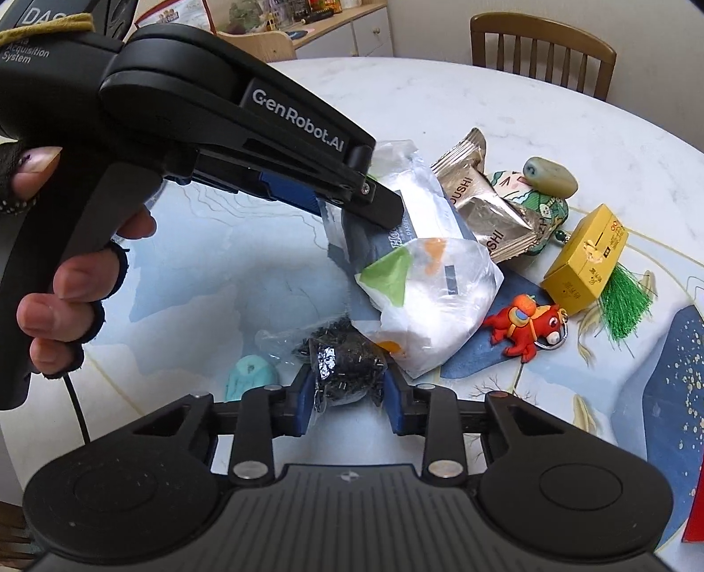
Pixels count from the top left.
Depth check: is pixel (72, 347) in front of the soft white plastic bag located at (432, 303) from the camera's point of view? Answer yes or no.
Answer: yes
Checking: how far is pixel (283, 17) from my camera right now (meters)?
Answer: 0.727 meters
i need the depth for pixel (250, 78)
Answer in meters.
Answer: 0.064 meters
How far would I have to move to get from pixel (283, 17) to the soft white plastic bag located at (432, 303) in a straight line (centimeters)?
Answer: 101.5 centimeters
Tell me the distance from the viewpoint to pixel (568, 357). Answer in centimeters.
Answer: 16.7 centimeters
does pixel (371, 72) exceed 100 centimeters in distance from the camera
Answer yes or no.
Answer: no
